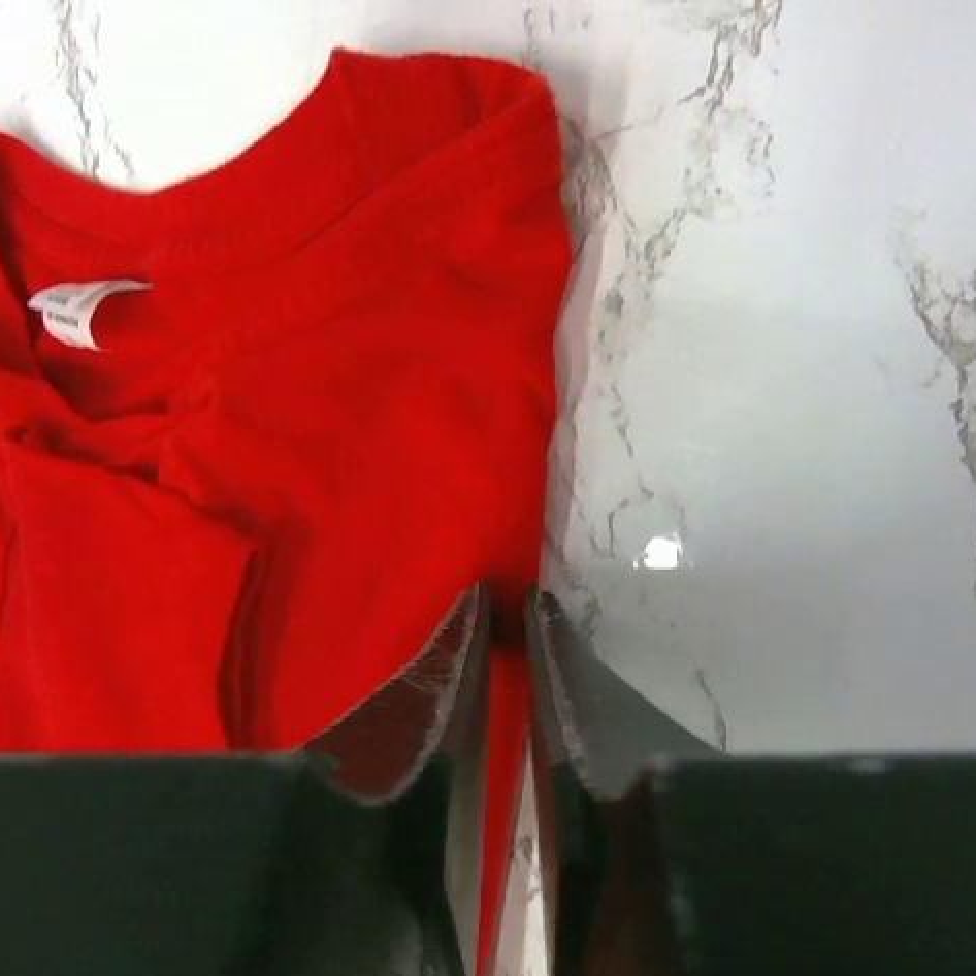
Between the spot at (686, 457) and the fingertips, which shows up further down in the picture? The fingertips.
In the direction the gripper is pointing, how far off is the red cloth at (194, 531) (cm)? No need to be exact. Around 3 centimetres.
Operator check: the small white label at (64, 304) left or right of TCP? Left.
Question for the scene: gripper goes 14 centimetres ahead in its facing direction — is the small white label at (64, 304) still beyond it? No.
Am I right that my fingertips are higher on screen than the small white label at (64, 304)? No.
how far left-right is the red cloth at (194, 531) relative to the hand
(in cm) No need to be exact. 7 centimetres to the left.
